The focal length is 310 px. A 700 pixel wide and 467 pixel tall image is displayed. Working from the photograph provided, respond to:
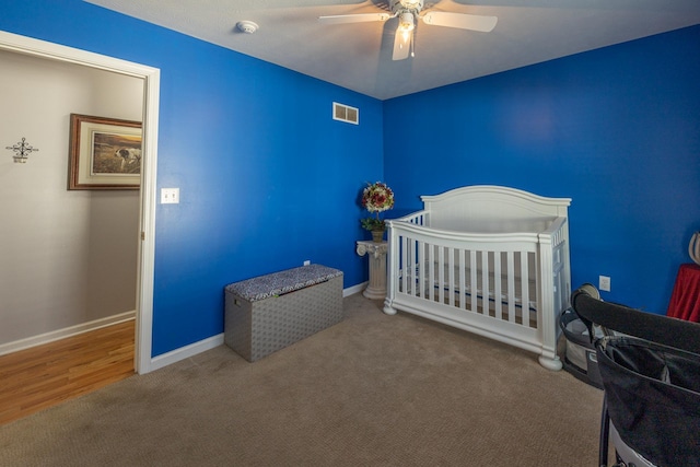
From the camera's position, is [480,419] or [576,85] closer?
[480,419]

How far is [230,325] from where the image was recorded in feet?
7.89

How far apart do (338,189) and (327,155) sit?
0.39 metres

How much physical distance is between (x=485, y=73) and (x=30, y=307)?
447 cm

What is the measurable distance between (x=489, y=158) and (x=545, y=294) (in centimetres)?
160

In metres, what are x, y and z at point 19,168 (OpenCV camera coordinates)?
(-2.50, -0.49, 2.31)

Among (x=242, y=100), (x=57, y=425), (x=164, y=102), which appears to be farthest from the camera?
(x=242, y=100)

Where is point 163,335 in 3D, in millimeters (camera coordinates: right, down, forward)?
(-1327, 724, 2176)

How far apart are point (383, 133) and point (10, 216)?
11.9ft

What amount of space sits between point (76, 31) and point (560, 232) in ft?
11.7

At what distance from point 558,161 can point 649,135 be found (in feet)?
1.94

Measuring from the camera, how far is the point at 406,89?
11.5 feet

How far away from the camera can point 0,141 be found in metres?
2.22

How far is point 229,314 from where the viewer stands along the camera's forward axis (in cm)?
241

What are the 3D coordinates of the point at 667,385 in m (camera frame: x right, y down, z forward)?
(0.76, 0.36, 0.73)

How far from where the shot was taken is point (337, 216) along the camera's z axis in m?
3.43

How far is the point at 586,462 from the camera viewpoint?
1345mm

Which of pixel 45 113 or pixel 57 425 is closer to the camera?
pixel 57 425

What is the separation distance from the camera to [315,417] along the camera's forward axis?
1.66 metres

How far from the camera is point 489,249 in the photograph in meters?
2.34

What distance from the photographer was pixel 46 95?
7.79ft

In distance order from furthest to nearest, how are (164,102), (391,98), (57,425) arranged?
1. (391,98)
2. (164,102)
3. (57,425)
